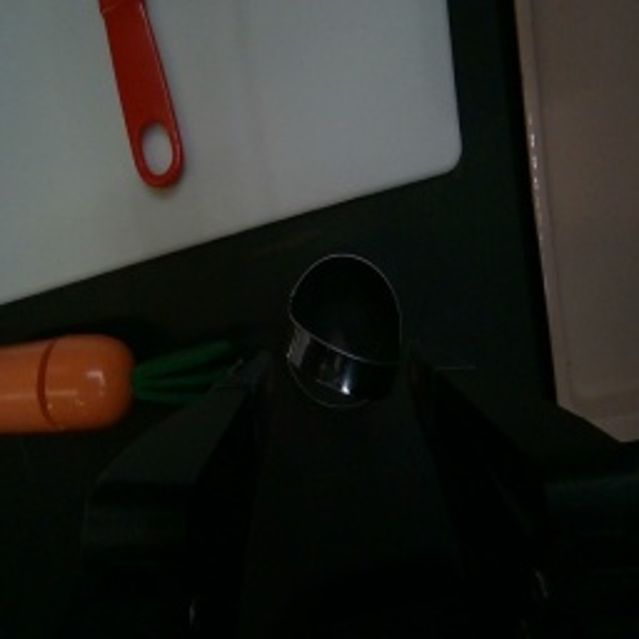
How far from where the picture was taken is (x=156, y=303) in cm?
20.7

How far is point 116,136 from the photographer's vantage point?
19.3cm

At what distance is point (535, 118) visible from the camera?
0.20 m

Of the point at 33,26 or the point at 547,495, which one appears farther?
the point at 33,26

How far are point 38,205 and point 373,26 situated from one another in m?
0.18

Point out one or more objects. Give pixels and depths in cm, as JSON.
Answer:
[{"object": "red knife", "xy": [143, 101], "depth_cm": 19.0}, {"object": "cookie cutter", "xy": [343, 333], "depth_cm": 20.9}, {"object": "toy carrot", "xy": [61, 380], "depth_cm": 18.3}]

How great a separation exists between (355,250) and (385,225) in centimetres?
1.8

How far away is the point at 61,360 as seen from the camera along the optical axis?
18.5 cm

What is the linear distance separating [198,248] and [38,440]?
12.5cm

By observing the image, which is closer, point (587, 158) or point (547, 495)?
point (547, 495)

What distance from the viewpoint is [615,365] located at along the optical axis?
0.21 m

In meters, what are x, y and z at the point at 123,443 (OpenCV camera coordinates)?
(-0.111, 0.053, 0.219)

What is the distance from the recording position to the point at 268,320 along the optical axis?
0.684ft

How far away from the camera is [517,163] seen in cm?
20.0

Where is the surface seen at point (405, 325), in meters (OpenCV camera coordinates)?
(0.045, 0.003, 0.209)

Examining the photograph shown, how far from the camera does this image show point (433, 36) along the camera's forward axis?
0.18 m

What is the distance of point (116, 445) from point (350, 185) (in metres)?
0.17
